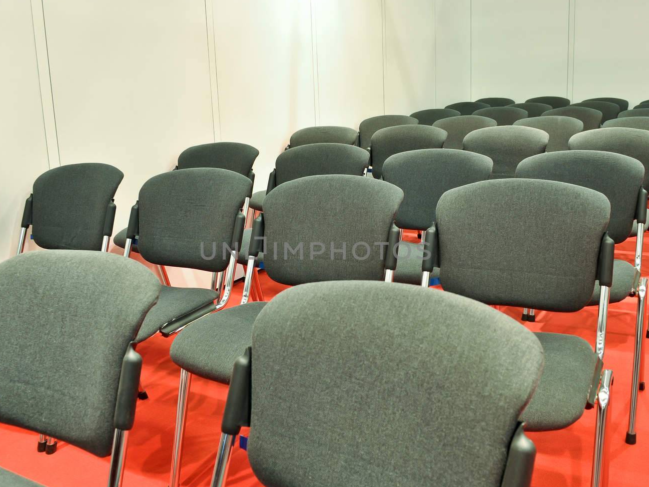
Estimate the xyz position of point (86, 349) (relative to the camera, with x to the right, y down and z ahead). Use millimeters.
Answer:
(-541, 241, 1502)

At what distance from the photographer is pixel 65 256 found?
5.31 feet

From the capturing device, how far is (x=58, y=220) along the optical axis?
3.36 meters

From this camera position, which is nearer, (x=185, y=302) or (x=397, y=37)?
(x=185, y=302)

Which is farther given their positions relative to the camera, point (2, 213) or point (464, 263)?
point (2, 213)

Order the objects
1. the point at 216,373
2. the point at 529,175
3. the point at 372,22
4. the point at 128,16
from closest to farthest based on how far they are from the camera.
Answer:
the point at 216,373 < the point at 529,175 < the point at 128,16 < the point at 372,22

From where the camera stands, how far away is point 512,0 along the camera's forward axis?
8.95 meters

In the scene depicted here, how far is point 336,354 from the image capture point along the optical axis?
1218 mm

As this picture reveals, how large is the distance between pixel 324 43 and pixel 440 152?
10.2 feet

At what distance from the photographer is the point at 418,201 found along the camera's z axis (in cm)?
340

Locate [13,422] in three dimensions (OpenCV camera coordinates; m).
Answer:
(-0.75, 0.43, 1.59)

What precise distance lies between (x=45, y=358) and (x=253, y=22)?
13.5ft

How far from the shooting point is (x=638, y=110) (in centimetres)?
634

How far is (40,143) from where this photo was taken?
11.8ft

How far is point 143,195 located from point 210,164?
1299 millimetres

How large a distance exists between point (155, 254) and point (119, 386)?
1.59m

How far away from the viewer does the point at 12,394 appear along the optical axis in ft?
5.20

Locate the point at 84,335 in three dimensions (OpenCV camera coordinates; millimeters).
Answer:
(-546, 209, 1508)

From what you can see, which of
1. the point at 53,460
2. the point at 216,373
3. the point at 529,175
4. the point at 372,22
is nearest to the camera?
the point at 216,373

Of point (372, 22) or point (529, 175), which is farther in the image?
point (372, 22)

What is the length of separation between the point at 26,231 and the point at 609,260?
2740mm

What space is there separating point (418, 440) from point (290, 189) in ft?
5.30

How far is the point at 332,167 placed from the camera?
4.02m
